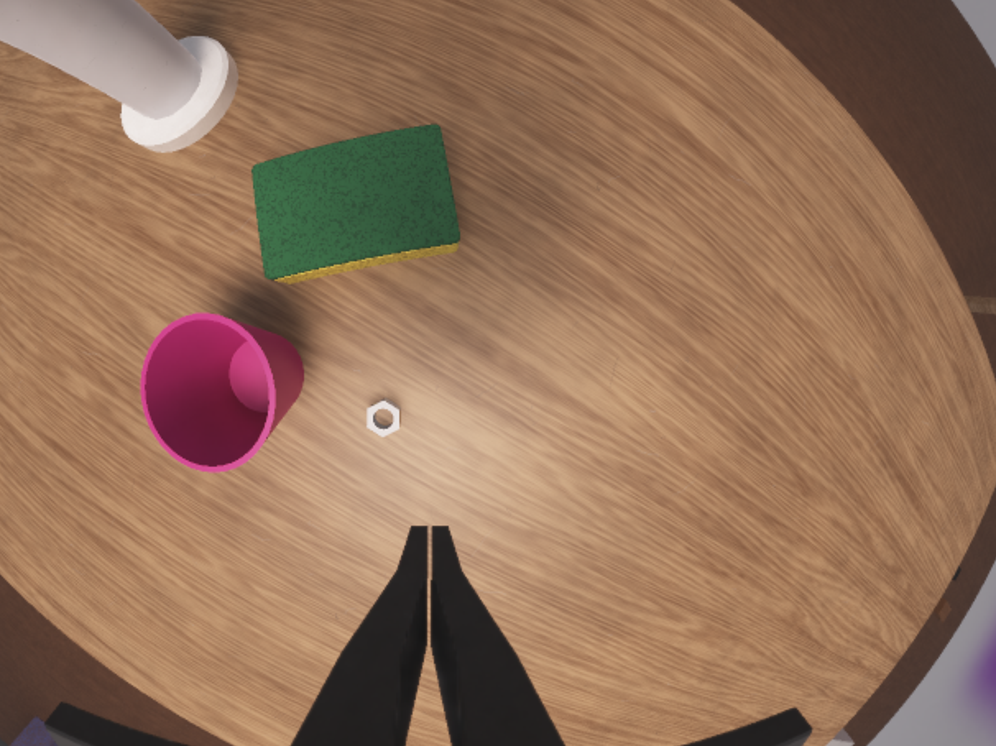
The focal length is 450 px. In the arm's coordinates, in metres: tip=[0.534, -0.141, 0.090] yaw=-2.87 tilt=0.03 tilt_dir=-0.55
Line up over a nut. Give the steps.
Nut: pixel (377, 424)
Going straight down, the gripper lands at: (436, 417)
Offset right in the picture ≈ -0.036 m
Offset up in the picture ≈ -0.003 m
Picture right, in the arm's axes = (cos(yaw), sin(yaw)) = (cos(-2.87), sin(-2.87)) = (-0.963, -0.268)
Picture up, in the arm's axes = (-sin(yaw), cos(yaw)) = (0.268, -0.963)
Move = offset right × picture right + offset up × picture up = -0.036 × (-0.963, -0.268) + (-0.003) × (0.268, -0.963) = (0.034, 0.013) m
Target = tip + move = (0.534, -0.141) + (0.034, 0.013) = (0.568, -0.128) m
Distance to move = √(0.034² + 0.013²) = 0.036 m
Lined up before moving (within 0.02 m)? 0.036 ≥ 0.02, so no
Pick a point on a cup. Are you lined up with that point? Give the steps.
Cup: pixel (217, 390)
Going straight down, the gripper lands at: (436, 417)
Offset right in the picture ≈ -0.134 m
Offset up in the picture ≈ 0.020 m
Picture right, in the arm's axes = (cos(yaw), sin(yaw)) = (cos(-2.87), sin(-2.87)) = (-0.963, -0.268)
Picture up, in the arm's axes = (-sin(yaw), cos(yaw)) = (0.268, -0.963)
Move = offset right × picture right + offset up × picture up = -0.134 × (-0.963, -0.268) + 0.020 × (0.268, -0.963) = (0.134, 0.017) m
Target = tip + move = (0.534, -0.141) + (0.134, 0.017) = (0.668, -0.124) m
Distance to move = √(0.134² + 0.017²) = 0.135 m
Lined up (within 0.02 m)? 0.135 ≥ 0.02, so no
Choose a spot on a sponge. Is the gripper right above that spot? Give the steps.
Sponge: pixel (355, 204)
Going straight down, the gripper lands at: (436, 417)
Offset right in the picture ≈ -0.043 m
Offset up in the picture ≈ 0.120 m
Picture right, in the arm's axes = (cos(yaw), sin(yaw)) = (cos(-2.87), sin(-2.87)) = (-0.963, -0.268)
Picture up, in the arm's axes = (-sin(yaw), cos(yaw)) = (0.268, -0.963)
Move = offset right × picture right + offset up × picture up = -0.043 × (-0.963, -0.268) + 0.120 × (0.268, -0.963) = (0.074, -0.104) m
Target = tip + move = (0.534, -0.141) + (0.074, -0.104) = (0.608, -0.245) m
Distance to move = √(0.074² + (-0.104)²) = 0.128 m
Lined up (within 0.02 m)? 0.128 ≥ 0.02, so no
